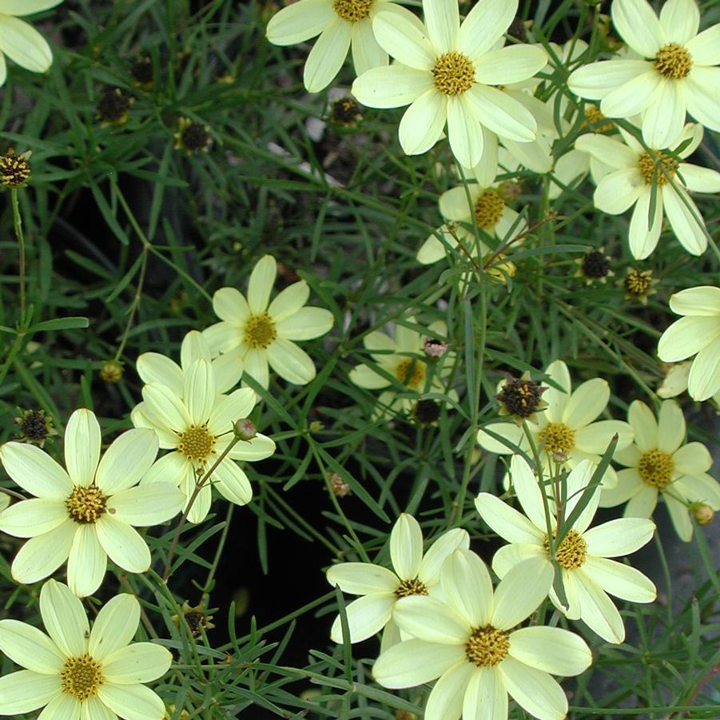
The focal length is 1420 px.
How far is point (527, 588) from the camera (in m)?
0.280
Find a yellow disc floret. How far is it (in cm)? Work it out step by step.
Pixel: (453, 73)
Edges: (453, 50), (453, 94)
Span in pixels = 94 - 50 = 44 px
True span ≈ 1.0 cm
Distance = focal length × true span / span in pixels = 1420 × 1.0 / 44 = 32.3 cm
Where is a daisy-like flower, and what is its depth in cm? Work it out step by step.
Pixel: (572, 546)
Edges: (481, 492), (652, 601)
Span in pixels = √((652 - 481)² + (601 - 492)²) = 203 px
True span ≈ 4.4 cm
Distance = focal length × true span / span in pixels = 1420 × 4.4 / 203 = 30.8 cm
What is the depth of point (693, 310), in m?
0.325
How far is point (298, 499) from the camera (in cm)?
42.8
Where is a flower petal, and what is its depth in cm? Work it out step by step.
Pixel: (415, 662)
Edges: (372, 673), (464, 651)
Span in pixels = √((464 - 372)² + (673 - 651)²) = 95 px
True span ≈ 1.9 cm
Distance = focal length × true span / span in pixels = 1420 × 1.9 / 95 = 28.4 cm
